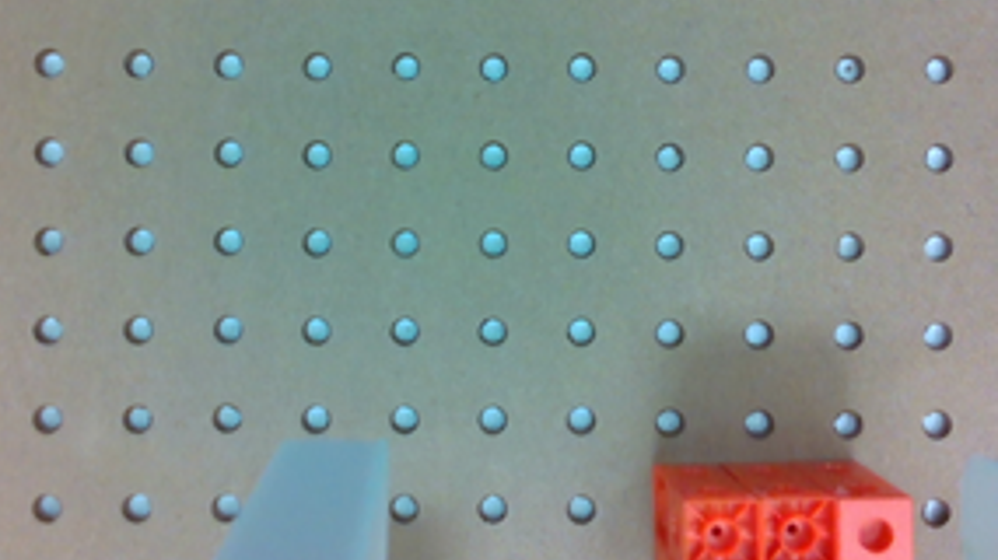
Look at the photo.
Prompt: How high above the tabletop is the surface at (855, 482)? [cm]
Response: 2.3 centimetres

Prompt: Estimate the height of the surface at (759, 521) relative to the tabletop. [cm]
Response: 3.9 centimetres

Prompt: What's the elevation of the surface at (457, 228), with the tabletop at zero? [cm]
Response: 0.0 centimetres

